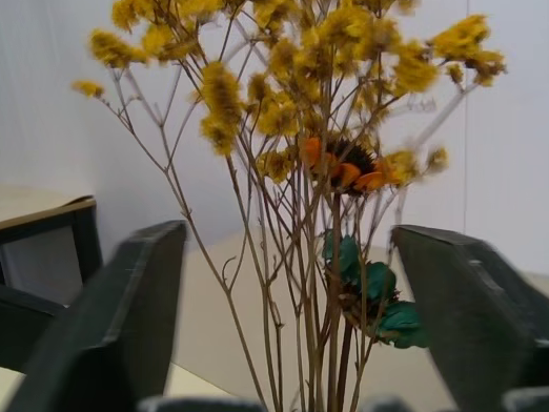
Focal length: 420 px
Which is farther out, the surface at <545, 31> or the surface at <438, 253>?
the surface at <545, 31>
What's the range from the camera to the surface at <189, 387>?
about 42.3 centimeters
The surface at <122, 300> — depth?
about 6.6 centimeters
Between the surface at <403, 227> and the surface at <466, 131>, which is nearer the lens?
the surface at <403, 227>
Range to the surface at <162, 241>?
about 8.5 centimeters
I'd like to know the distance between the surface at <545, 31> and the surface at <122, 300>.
about 60.7 centimeters
